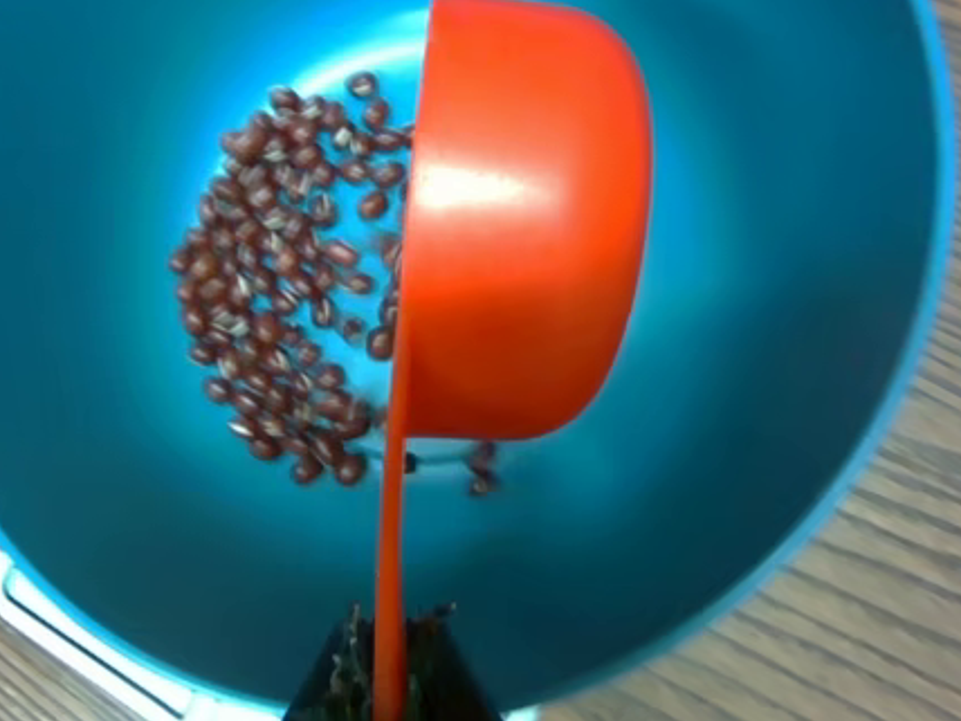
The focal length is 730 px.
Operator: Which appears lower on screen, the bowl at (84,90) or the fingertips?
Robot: the fingertips
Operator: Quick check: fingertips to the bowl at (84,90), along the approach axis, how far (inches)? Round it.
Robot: 4
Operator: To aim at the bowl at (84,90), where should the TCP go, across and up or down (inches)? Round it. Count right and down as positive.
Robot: (-3, -3)
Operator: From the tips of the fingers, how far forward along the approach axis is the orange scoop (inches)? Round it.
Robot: 1
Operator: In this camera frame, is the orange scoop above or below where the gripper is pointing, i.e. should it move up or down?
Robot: up
